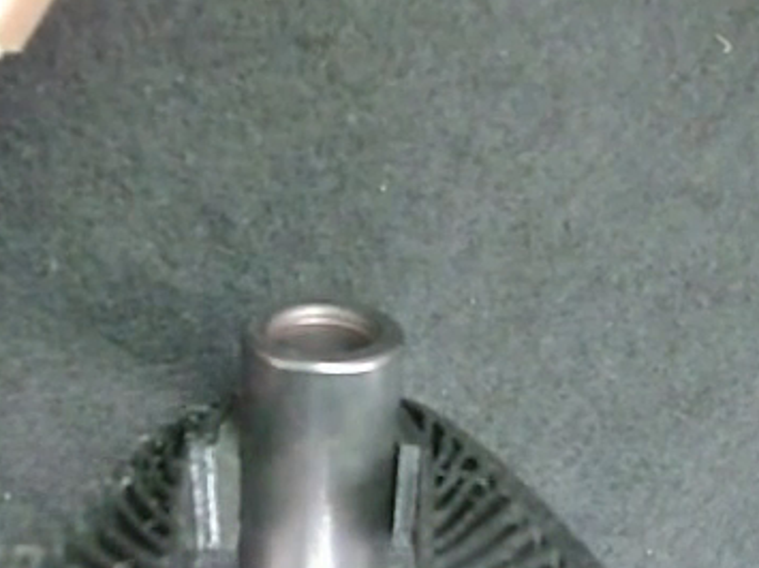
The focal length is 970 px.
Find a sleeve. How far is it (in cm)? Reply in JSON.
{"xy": [321, 481], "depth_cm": 11.7}
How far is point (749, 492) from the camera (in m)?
0.168
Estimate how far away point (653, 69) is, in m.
0.150
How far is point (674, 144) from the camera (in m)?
0.153
